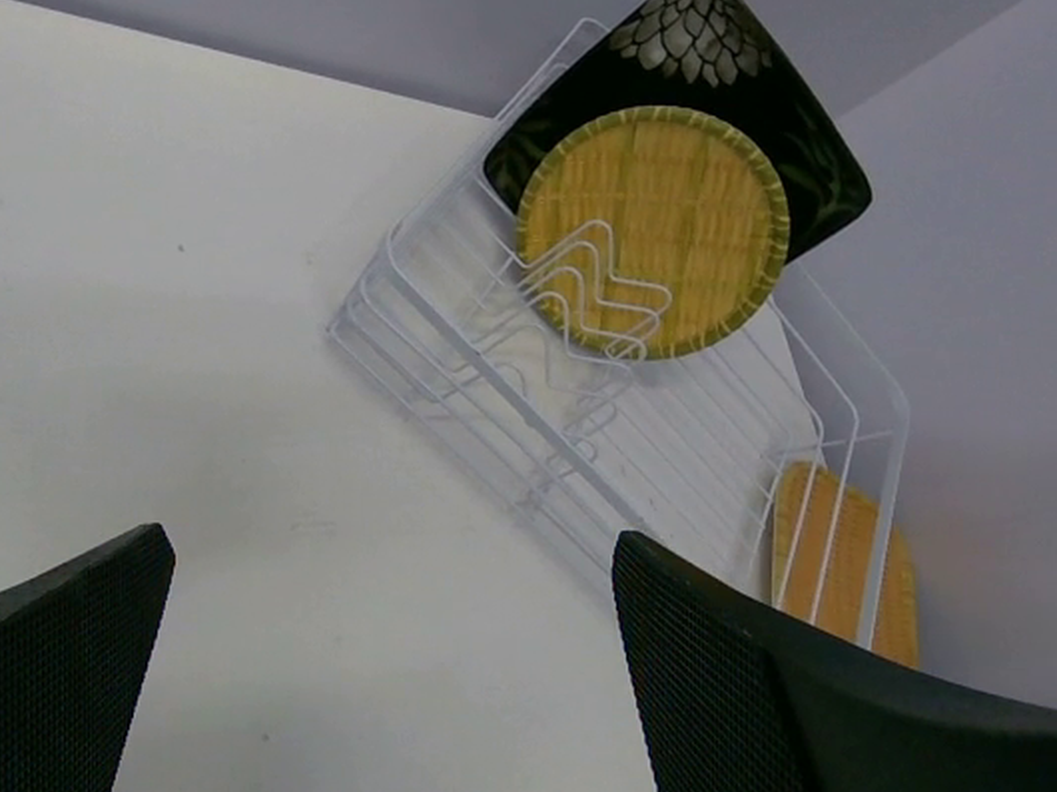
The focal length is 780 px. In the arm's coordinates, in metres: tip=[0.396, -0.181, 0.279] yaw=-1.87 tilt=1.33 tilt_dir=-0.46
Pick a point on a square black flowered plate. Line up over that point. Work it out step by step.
Square black flowered plate: pixel (693, 48)
Where the gripper would land: (101, 674)
Offset right in the image ~ 0.241 m
Offset up in the image ~ 0.361 m
Image right, in the arm's axes = (cos(yaw), sin(yaw)) = (cos(-1.87), sin(-1.87)) = (-0.295, -0.956)
Image up, in the arm's axes = (-sin(yaw), cos(yaw)) = (0.956, -0.295)
Move = offset right * image right + offset up * image up = 0.241 * (-0.295, -0.956) + 0.361 * (0.956, -0.295) = (0.274, -0.337) m
New position = tip + move = (0.396, -0.181) + (0.274, -0.337) = (0.670, -0.518) m
Length of the move = sqrt(0.274**2 + (-0.337)**2) = 0.434 m
Lined up already (within 0.02 m)? 0.434 >= 0.02, so no
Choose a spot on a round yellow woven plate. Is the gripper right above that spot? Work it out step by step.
Round yellow woven plate: pixel (689, 194)
Where the gripper would land: (101, 674)
Offset right in the image ~ 0.286 m
Offset up in the image ~ 0.308 m
Image right, in the arm's axes = (cos(yaw), sin(yaw)) = (cos(-1.87), sin(-1.87)) = (-0.295, -0.956)
Image up, in the arm's axes = (-sin(yaw), cos(yaw)) = (0.956, -0.295)
Move = offset right * image right + offset up * image up = 0.286 * (-0.295, -0.956) + 0.308 * (0.956, -0.295) = (0.210, -0.364) m
New position = tip + move = (0.396, -0.181) + (0.210, -0.364) = (0.606, -0.545) m
Length of the move = sqrt(0.210**2 + (-0.364)**2) = 0.420 m
Lined up (within 0.02 m)? 0.420 >= 0.02, so no
